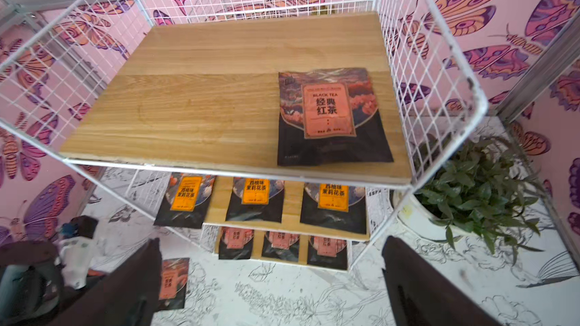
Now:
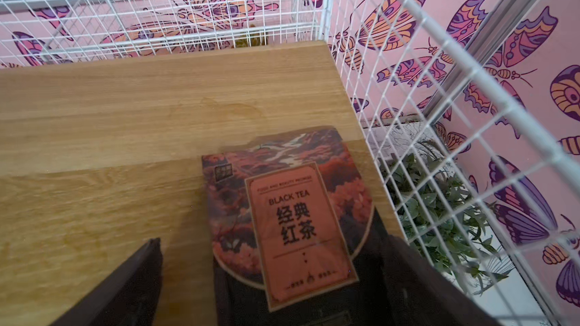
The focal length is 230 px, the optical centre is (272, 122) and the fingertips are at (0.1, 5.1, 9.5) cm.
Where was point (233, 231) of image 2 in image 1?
[291, 106]
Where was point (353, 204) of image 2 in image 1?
[363, 105]
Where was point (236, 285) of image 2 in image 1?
[289, 126]
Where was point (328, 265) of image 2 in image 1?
[340, 126]
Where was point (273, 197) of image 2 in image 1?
[315, 94]
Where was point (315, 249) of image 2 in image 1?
[334, 119]
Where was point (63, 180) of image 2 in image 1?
[211, 77]
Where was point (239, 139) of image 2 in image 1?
[306, 66]
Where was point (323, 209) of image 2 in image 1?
[344, 103]
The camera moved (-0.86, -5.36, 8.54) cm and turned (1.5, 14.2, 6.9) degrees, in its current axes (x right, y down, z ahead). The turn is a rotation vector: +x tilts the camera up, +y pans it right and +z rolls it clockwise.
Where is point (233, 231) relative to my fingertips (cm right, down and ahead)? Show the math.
Same point in image 1: (291, 106)
Lens distortion: small
Without the rotation = (291, 106) rotated by (-1.5, -14.2, -6.9) degrees = (232, 113)
Parallax in y = 113 - 231 = -118 px
Pixels from centre = 113 - 122 = -9 px
Depth = (focal length * move down - pixels from centre * move ahead) / parallax = (230 * (-5.36) - (-9) * 8.54) / (-118) = (-1232.8 - (-76.86)) / (-118) = -1155.94 / (-118) = 9.8 cm
Right of the camera ~ -1.6 cm
Down from the camera ~ 4.3 cm
Offset = (right, down, depth) - fingertips = (-1.6, 4.3, 9.8) - (0.1, 5.1, 9.5) = (-1.7, -0.8, 0.3) cm
Between the fingers? maybe
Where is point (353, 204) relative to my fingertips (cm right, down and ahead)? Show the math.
Same point in image 1: (363, 105)
Lens distortion: small
Without the rotation = (363, 105) rotated by (-1.5, -14.2, -6.9) degrees = (300, 105)
Parallax in y = 105 - 204 = -99 px
Pixels from centre = 105 - 122 = -17 px
Depth = (focal length * move down - pixels from centre * move ahead) / parallax = (230 * (-5.36) - (-17) * 8.54) / (-99) = (-1232.8 - (-145.18)) / (-99) = -1087.62 / (-99) = 11.0 cm
Right of the camera ~ 3.9 cm
Down from the camera ~ 3.7 cm
Offset = (right, down, depth) - fingertips = (3.9, 3.7, 11.0) - (0.1, 5.1, 9.5) = (3.8, -1.4, 1.5) cm
Between the fingers? no
